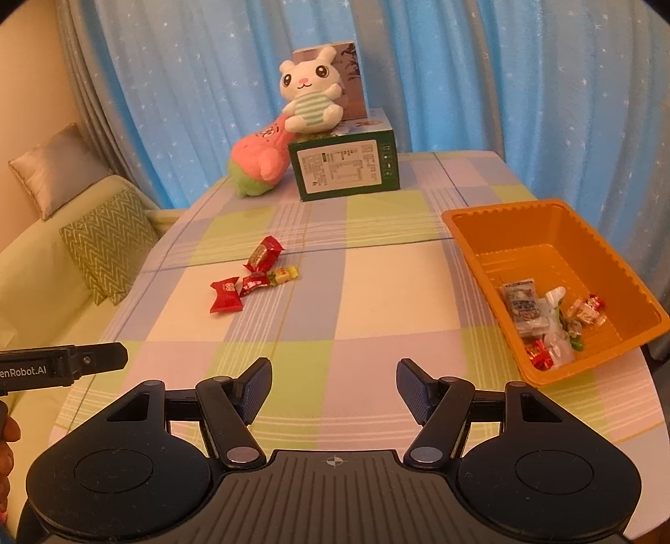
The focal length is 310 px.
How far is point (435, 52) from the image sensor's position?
63.9cm

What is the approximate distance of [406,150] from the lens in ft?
2.599

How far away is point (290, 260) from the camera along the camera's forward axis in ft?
1.608

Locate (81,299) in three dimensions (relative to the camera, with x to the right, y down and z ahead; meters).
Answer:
(-1.125, 0.044, 1.074)

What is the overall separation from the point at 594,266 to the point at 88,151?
1896 millimetres

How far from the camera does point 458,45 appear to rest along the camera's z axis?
578 mm

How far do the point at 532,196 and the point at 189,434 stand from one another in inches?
26.74

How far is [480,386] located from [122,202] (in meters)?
1.440

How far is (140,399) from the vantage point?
0.243ft

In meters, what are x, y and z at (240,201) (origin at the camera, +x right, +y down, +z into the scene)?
(-0.216, -0.207, 0.700)

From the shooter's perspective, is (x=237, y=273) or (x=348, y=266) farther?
(x=237, y=273)

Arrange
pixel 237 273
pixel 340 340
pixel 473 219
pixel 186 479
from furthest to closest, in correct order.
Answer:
pixel 237 273
pixel 473 219
pixel 340 340
pixel 186 479

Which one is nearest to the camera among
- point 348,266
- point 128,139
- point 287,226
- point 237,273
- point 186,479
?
point 186,479

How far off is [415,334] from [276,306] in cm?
18.7

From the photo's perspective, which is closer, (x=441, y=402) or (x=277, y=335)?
(x=441, y=402)

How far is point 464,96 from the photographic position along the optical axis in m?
0.683

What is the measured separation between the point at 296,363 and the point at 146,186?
4.810ft

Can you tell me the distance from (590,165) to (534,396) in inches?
37.08

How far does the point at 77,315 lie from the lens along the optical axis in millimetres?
1059

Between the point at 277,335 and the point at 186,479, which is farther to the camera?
the point at 277,335

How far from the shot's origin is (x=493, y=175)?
1.964 feet

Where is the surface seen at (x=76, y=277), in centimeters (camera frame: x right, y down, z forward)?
(-111.9, -5.4, 103.8)

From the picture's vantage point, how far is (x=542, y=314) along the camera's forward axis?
0.954 ft
